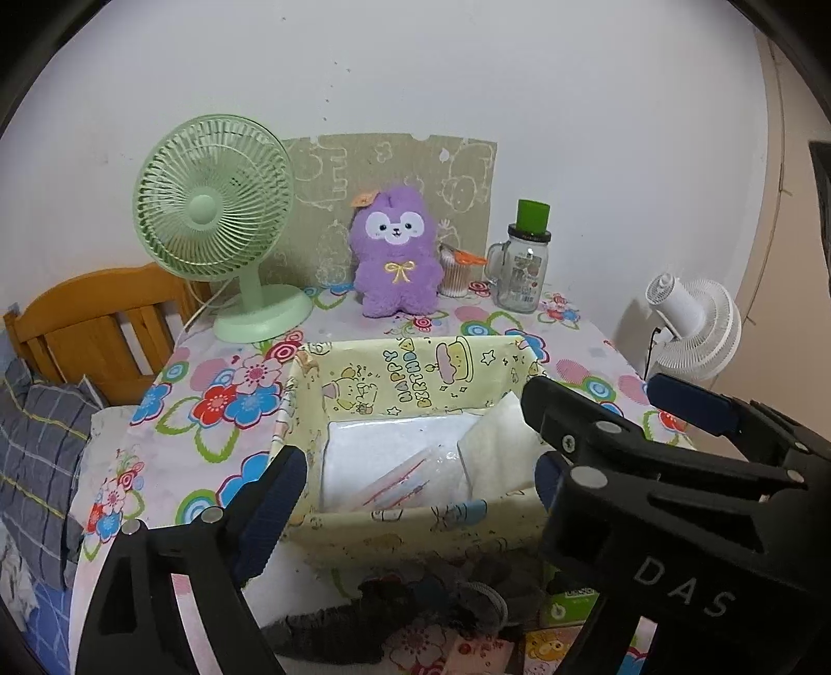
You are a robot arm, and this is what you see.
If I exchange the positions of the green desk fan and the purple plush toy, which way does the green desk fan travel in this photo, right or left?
right
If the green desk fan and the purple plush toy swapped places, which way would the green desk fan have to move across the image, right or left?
right
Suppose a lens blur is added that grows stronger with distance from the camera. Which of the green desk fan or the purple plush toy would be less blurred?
the green desk fan
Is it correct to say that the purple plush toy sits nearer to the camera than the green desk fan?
no
